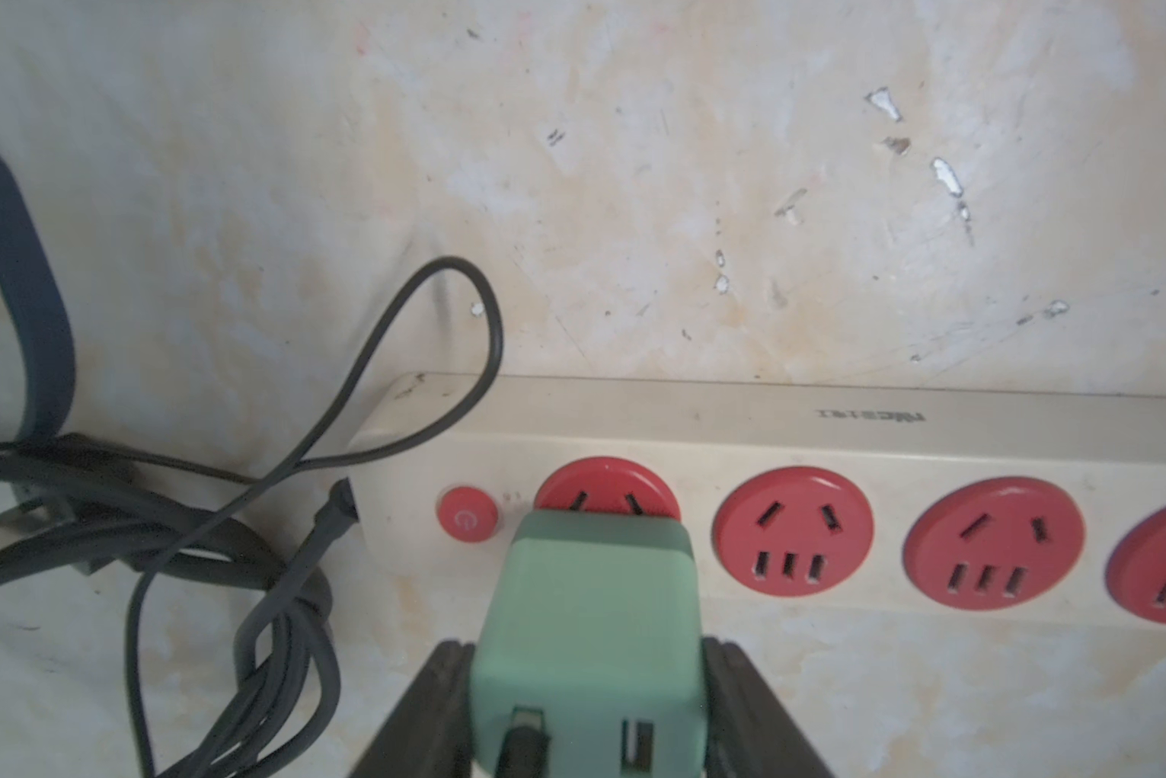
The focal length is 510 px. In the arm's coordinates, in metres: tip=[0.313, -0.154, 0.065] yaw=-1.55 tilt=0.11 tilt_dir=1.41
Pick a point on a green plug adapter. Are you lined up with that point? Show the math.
Green plug adapter: at (587, 654)
Going straight down, the gripper lands at: (571, 653)
Offset right in the picture: about 0.004 m
Offset up in the picture: about 0.011 m
Picture right, in the arm's axes = (cos(yaw), sin(yaw)) = (cos(-1.55), sin(-1.55)) = (0.021, -1.000)
Picture up, in the arm's axes = (-sin(yaw), cos(yaw)) = (1.000, 0.021)
Move = offset right * picture right + offset up * picture up = 0.004 * (0.021, -1.000) + 0.011 * (1.000, 0.021) = (0.011, -0.004) m
Target = tip + move = (0.313, -0.154) + (0.011, -0.004) = (0.324, -0.158) m
Length of the move = sqrt(0.011^2 + (-0.004)^2) = 0.012 m
Lined up (within 0.02 m)? 0.012 < 0.02, so yes
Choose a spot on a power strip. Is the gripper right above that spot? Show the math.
Power strip: at (1130, 454)
Going straight down, the gripper lands at: (571, 653)
Offset right in the picture: about 0.119 m
Offset up in the picture: about 0.022 m
Picture right, in the arm's axes = (cos(yaw), sin(yaw)) = (cos(-1.55), sin(-1.55)) = (0.021, -1.000)
Picture up, in the arm's axes = (-sin(yaw), cos(yaw)) = (1.000, 0.021)
Move = offset right * picture right + offset up * picture up = 0.119 * (0.021, -1.000) + 0.022 * (1.000, 0.021) = (0.024, -0.119) m
Target = tip + move = (0.313, -0.154) + (0.024, -0.119) = (0.337, -0.273) m
Length of the move = sqrt(0.024^2 + (-0.119)^2) = 0.121 m
Lined up (within 0.02 m)? 0.121 >= 0.02, so no
